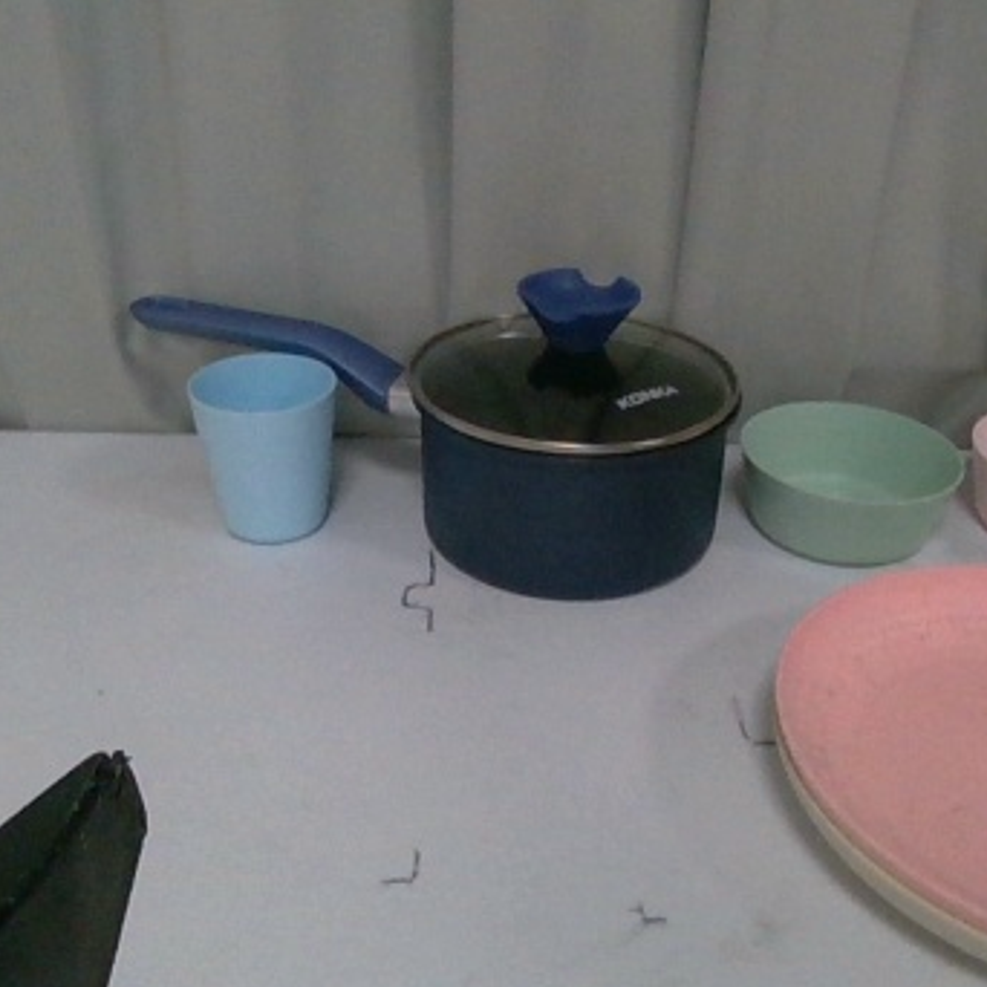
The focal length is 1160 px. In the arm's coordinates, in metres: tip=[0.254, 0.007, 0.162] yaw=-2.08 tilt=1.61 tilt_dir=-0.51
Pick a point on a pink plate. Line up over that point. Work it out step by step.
Pink plate: at (953, 699)
Going straight down, the gripper lands: below the image
Gap right in the image ≈ 0.207 m
Gap up in the image ≈ 0.327 m
Image right, in the arm's axes = (cos(yaw), sin(yaw)) = (cos(-2.08), sin(-2.08)) = (-0.487, -0.873)
Image up, in the arm's axes = (-sin(yaw), cos(yaw)) = (0.873, -0.487)
Move = gap right × image right + gap up × image up = 0.207 × (-0.487, -0.873) + 0.327 × (0.873, -0.487) = (0.185, -0.340) m
Goal = tip + move = (0.254, 0.007) + (0.185, -0.340) = (0.439, -0.333) m
Distance to move = √(0.185² + (-0.340)²) = 0.387 m
Already lined up (within 0.02 m)? 0.387 ≥ 0.02, so no
